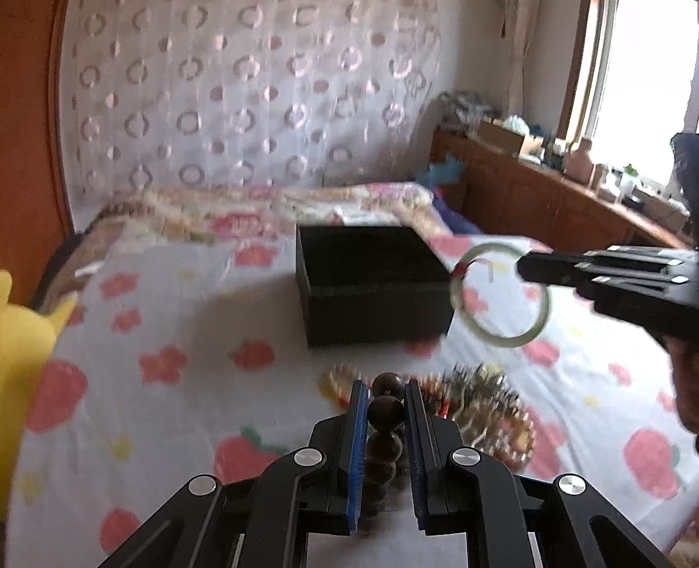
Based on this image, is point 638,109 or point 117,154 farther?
point 117,154

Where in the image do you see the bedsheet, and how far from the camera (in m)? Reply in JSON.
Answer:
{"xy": [175, 316], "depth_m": 0.297}

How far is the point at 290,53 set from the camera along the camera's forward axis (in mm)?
1645

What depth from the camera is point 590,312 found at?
14.36 inches

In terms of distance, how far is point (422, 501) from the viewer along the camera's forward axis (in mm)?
65

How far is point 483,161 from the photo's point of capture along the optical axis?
1.806 meters

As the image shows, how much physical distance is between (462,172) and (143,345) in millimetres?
2016

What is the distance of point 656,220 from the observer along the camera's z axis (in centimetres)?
112.6

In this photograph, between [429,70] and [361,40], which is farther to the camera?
[429,70]

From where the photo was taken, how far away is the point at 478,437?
0.201 meters

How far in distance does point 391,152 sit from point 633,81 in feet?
5.366

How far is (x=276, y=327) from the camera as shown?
0.300m

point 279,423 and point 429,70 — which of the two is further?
point 429,70

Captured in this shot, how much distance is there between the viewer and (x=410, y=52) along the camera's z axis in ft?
5.940

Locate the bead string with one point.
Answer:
(385, 441)

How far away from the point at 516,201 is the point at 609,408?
1615 millimetres

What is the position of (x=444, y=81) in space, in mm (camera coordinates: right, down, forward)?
(601, -1387, 1986)

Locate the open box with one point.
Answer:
(373, 282)

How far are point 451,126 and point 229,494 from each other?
2.402 meters

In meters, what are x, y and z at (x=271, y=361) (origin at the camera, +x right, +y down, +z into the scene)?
(-0.063, 0.061, 0.264)
